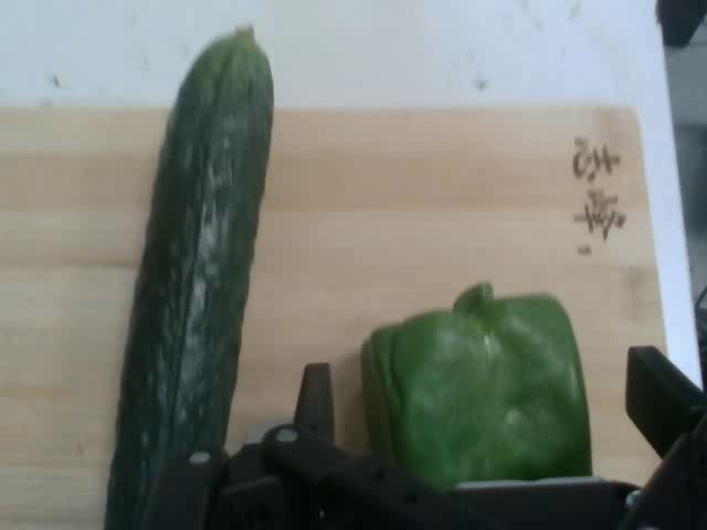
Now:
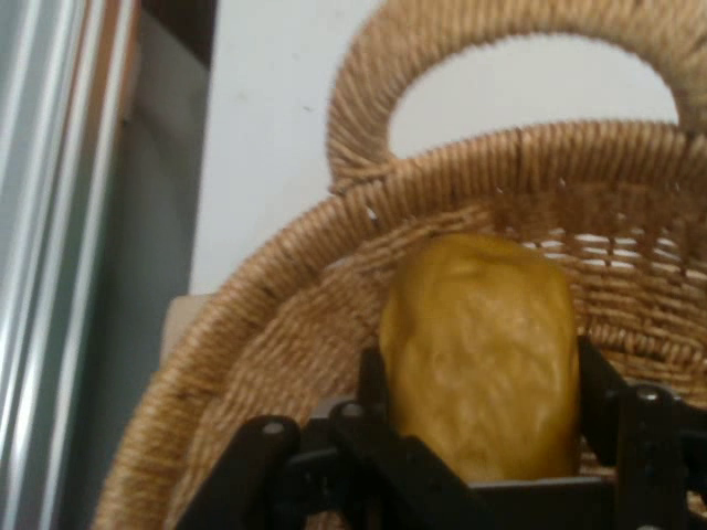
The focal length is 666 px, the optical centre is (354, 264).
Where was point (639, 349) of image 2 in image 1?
out of view
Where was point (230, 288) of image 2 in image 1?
out of view
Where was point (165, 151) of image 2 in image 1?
out of view
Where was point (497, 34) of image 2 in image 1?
out of view
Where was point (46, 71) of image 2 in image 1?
out of view
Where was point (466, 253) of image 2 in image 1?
out of view
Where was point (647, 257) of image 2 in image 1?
out of view
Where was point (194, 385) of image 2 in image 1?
out of view
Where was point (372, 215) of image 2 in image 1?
out of view
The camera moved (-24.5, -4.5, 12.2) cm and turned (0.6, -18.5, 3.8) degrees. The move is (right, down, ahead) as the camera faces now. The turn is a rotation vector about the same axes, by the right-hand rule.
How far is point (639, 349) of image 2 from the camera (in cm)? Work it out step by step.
Same point in image 1: out of view, so can't triangulate
Depth by eye ≈ 22.2 cm
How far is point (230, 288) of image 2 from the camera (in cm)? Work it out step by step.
Same point in image 1: out of view, so can't triangulate
Depth by eye ≈ 20.1 cm
